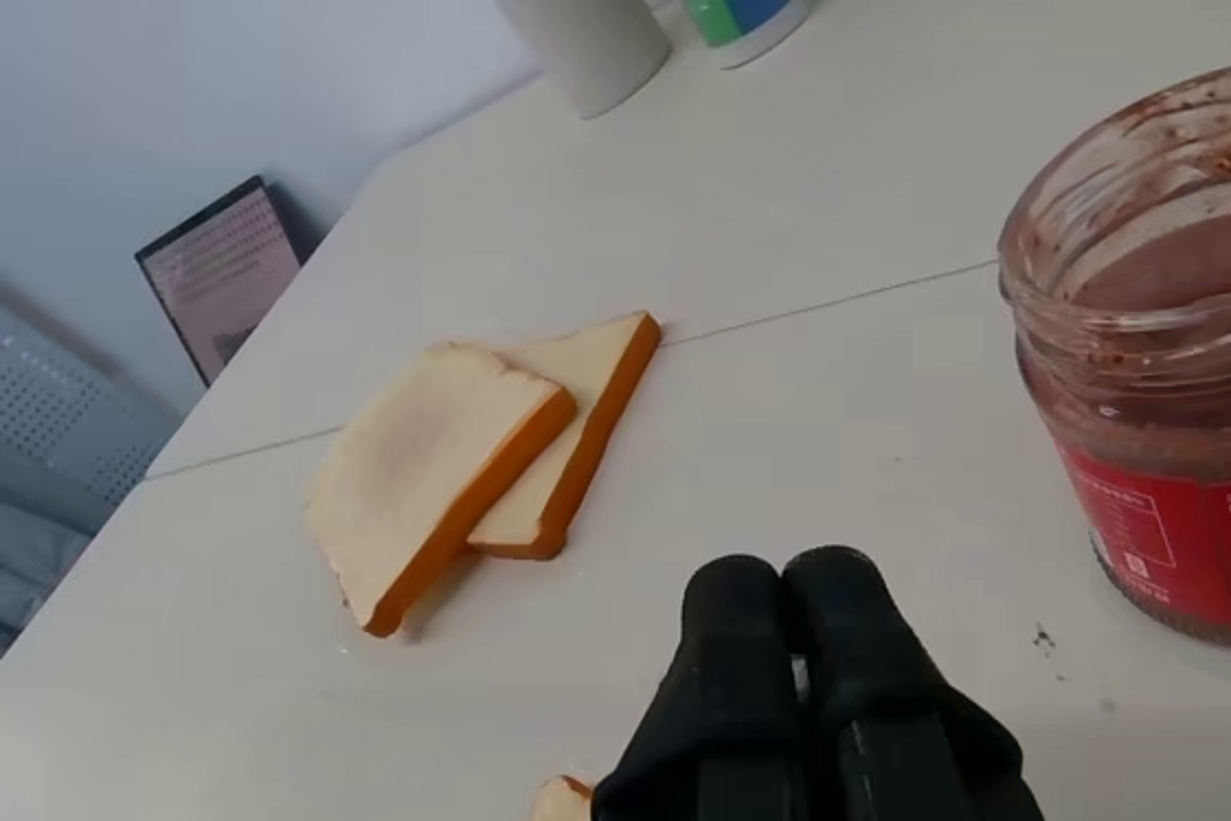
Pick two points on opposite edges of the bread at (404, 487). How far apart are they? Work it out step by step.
Real span ≈ 10.4 cm
Opposite edges: (334, 570), (508, 365)
Span in pixels = √((508 - 334)² + (570 - 365)²) = 269 px
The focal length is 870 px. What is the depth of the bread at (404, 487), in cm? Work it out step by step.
Depth = focal length · real span / span in pixels = 870 · 10.4 / 269 = 33.6 cm
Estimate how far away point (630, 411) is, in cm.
32.2
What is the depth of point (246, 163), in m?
0.92
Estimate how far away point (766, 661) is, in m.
0.08
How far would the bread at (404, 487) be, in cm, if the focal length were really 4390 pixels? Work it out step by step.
Depth = focal length · real span / span in pixels = 4390 · 10.4 / 269 = 169.7 cm
